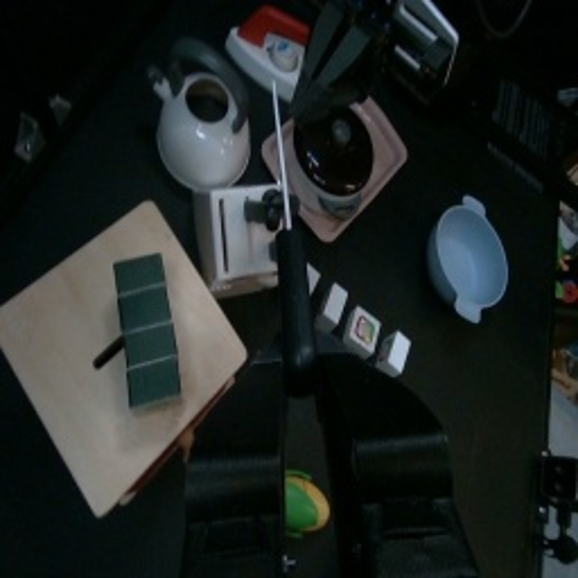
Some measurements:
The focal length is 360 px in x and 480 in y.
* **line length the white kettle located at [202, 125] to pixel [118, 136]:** 12 cm
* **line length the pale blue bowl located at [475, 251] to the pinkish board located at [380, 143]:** 19 cm
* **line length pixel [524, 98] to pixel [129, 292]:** 78 cm
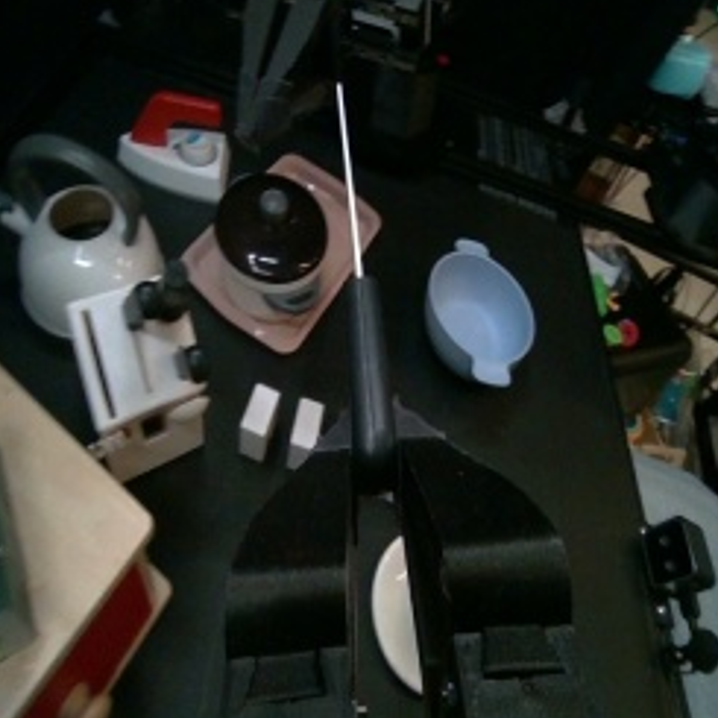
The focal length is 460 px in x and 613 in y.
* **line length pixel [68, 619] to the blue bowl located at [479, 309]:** 43 cm
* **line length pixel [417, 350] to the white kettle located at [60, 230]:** 35 cm
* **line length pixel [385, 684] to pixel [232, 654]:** 31 cm
